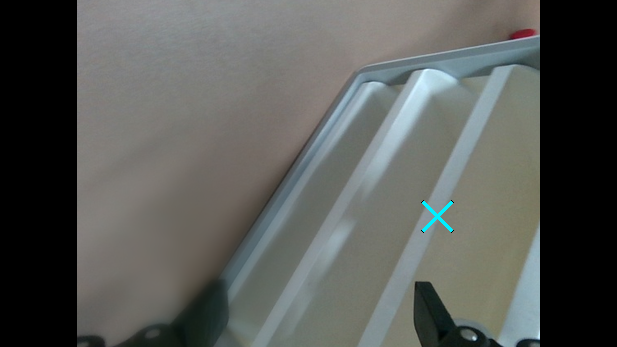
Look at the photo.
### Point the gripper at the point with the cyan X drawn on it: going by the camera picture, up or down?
Up, toward the point with the cyan X drawn on it.

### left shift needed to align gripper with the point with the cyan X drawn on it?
no

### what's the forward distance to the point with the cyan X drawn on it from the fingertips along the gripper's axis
3.2 centimetres forward.

